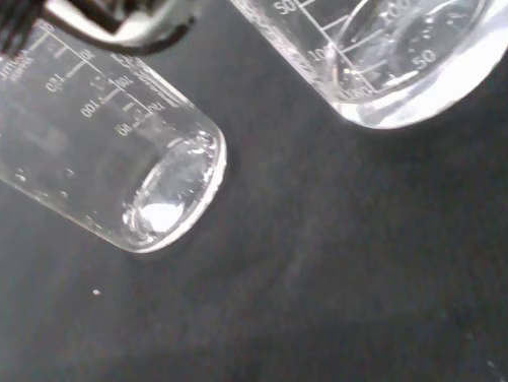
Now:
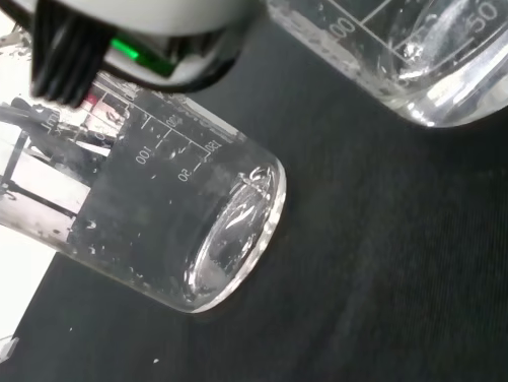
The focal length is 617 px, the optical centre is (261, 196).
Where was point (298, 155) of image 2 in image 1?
[235, 126]
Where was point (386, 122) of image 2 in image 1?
[322, 112]
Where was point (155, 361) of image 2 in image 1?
[94, 291]
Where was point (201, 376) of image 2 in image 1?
[151, 304]
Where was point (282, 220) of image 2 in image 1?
[226, 181]
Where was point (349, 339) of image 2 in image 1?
[299, 277]
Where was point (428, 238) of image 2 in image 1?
[362, 207]
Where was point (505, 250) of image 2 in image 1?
[421, 221]
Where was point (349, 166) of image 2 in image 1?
[288, 142]
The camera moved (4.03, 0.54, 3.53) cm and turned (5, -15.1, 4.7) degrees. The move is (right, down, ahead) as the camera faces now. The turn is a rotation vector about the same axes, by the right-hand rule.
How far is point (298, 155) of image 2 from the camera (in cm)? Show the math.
In image 1: (235, 126)
Lens distortion: small
Without the rotation = (235, 126) rotated by (-5, 15.1, -4.7) degrees = (396, 175)
Shift in x = 396 − 298 = 98 px
Pixels from centre = 396 − 261 = 135 px
Depth = (focal length × move right − pixels from centre × move ahead) ÷ shift = (617 × 4.03 − 135 × 3.53) ÷ 98 = (2486.51 − 476.55) ÷ 98 = 2009.96 ÷ 98 = 20.5 cm
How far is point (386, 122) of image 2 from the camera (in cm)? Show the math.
In image 1: (322, 112)
Lens distortion: small
Without the rotation = (322, 112) rotated by (-5, 15.1, -4.7) degrees = (488, 151)
Shift in x = 488 − 386 = 102 px
Pixels from centre = 488 − 261 = 227 px
Depth = (focal length × move right − pixels from centre × move ahead) ÷ shift = (617 × 4.03 − 227 × 3.53) ÷ 102 = (2486.51 − 801.31) ÷ 102 = 1685.2 ÷ 102 = 16.5 cm
